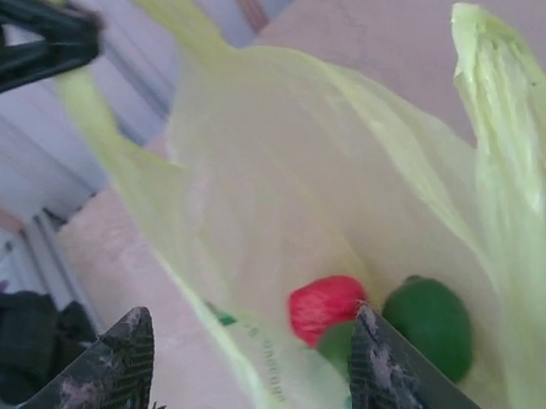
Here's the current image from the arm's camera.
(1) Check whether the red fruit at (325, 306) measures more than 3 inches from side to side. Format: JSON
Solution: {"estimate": false}
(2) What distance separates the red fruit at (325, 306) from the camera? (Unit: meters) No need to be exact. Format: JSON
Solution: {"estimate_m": 0.40}
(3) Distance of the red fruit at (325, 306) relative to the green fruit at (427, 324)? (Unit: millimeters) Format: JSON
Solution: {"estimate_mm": 83}
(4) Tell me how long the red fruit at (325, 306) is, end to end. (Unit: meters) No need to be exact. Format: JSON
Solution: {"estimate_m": 0.07}
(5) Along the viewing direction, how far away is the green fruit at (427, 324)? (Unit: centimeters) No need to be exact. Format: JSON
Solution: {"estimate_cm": 35}
